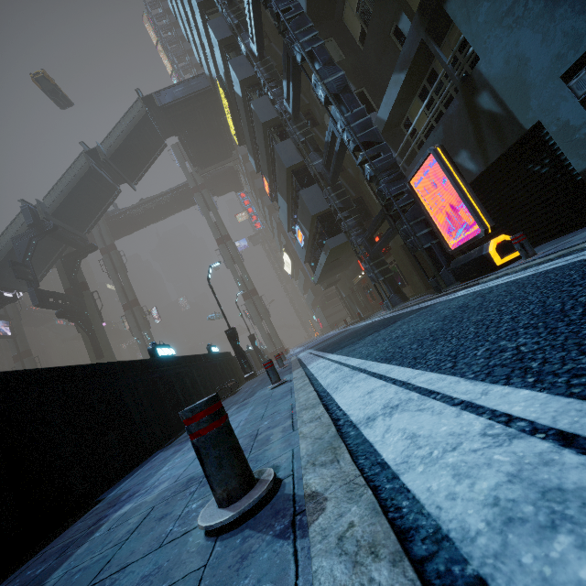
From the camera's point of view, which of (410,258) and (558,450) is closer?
(558,450)

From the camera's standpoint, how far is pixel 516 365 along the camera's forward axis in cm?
162

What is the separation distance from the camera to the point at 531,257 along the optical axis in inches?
225

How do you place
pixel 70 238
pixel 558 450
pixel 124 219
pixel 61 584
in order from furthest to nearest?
pixel 124 219 > pixel 70 238 > pixel 61 584 > pixel 558 450

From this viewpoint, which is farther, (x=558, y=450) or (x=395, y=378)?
(x=395, y=378)

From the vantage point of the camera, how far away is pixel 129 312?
4041 cm

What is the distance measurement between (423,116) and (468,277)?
652 centimetres

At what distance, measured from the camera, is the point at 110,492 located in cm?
397

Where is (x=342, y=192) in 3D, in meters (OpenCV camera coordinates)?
(2.41, -4.84, 14.16)

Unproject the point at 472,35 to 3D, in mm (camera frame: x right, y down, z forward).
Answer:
(4169, -6003, 6824)

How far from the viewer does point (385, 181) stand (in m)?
9.34

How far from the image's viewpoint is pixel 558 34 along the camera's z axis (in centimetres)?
541

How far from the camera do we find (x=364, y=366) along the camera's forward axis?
3721mm

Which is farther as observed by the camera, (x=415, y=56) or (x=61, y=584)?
(x=415, y=56)

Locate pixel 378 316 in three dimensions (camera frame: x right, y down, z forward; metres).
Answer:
(4.16, 1.13, 14.23)

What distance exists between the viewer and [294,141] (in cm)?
1482

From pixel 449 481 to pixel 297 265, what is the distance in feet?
144

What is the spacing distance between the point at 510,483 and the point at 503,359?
1133mm

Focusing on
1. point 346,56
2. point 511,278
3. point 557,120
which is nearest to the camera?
point 511,278

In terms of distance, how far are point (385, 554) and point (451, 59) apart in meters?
10.3

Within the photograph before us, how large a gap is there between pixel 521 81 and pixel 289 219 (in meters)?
16.5

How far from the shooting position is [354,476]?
129cm

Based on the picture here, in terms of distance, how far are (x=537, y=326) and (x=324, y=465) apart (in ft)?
5.79
